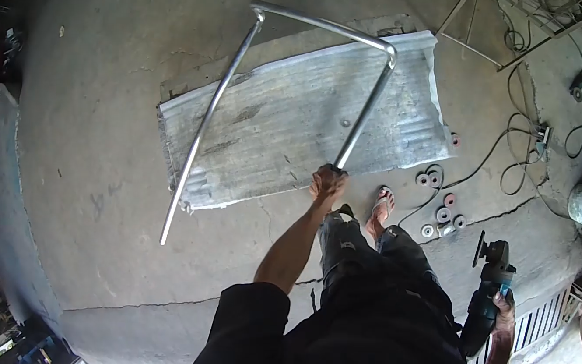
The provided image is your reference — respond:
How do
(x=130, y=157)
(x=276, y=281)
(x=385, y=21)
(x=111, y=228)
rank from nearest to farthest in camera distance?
(x=276, y=281), (x=385, y=21), (x=130, y=157), (x=111, y=228)

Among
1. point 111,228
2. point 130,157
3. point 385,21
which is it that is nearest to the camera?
point 385,21

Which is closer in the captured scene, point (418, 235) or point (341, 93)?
point (341, 93)

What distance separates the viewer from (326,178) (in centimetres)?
61.6

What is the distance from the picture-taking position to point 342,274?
1.850ft

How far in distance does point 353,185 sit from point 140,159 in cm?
136.8

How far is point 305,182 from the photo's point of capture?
0.769m

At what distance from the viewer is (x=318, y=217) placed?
0.559 m

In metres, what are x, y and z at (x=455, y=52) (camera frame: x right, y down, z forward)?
(0.871, -0.699, 1.123)

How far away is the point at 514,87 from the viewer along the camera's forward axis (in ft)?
3.612

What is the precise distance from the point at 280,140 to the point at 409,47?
0.466m

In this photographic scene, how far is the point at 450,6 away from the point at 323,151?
1.246 metres

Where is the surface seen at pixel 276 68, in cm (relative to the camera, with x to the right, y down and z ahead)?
(-4.7, -33.0, 74.1)

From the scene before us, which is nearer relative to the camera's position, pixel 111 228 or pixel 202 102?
pixel 202 102

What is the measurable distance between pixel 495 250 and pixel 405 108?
451mm

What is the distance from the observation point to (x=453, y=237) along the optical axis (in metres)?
1.273

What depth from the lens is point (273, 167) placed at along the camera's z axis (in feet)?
2.576

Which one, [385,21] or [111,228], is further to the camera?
[111,228]

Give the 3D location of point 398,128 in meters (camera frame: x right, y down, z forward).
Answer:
(0.296, -0.148, 0.693)

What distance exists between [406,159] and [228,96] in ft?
1.831

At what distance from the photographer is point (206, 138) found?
0.812 meters

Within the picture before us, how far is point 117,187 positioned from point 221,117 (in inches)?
55.27

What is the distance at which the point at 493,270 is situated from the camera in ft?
1.259
